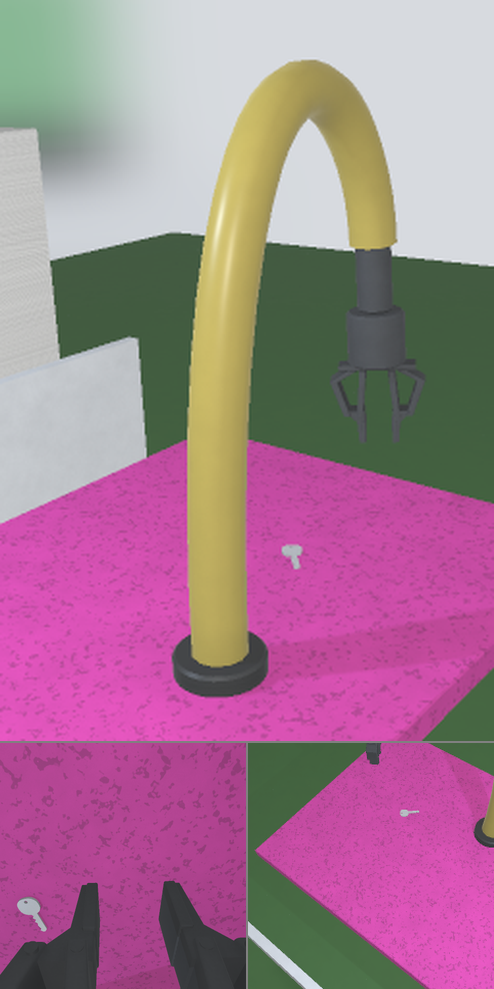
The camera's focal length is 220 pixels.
Q1. Say whether the key located at (32,909) is located less than 12 cm from the camera that shot this.
A1. No

Q2. Kindly provide the distance between pixel (42,887) and the key located at (32,909). No need to be exact.
A2. ~3 cm

Q3. Pixel (72,831): less than 10 cm from camera?
A3. No

Q4. Work out how far pixel (115,783) is from the camera's viewpoint. No need to be exact.
A4. ~18 cm

